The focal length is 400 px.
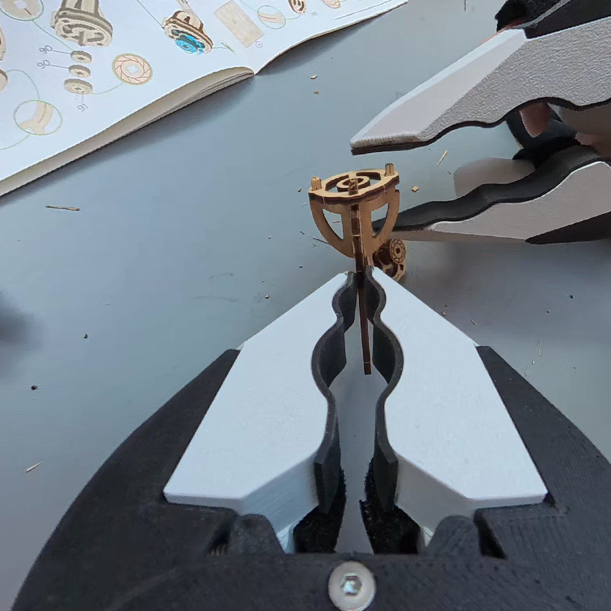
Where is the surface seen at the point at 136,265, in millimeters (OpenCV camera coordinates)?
(-64, -16, 170)

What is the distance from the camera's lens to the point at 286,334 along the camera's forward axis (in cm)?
10.3

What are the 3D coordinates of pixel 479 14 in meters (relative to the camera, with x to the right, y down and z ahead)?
(0.141, -0.233, 0.304)

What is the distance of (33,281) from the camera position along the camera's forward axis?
15.9cm

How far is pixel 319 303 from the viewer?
113mm

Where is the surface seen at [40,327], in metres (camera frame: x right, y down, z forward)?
(-0.090, 0.008, 0.155)

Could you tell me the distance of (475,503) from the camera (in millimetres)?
60

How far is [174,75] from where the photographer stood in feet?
0.615

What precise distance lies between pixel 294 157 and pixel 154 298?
0.100 meters

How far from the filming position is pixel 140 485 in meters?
0.071

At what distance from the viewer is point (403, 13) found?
0.901 feet

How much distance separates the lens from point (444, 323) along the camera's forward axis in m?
0.099

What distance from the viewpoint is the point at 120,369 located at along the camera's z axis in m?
0.157
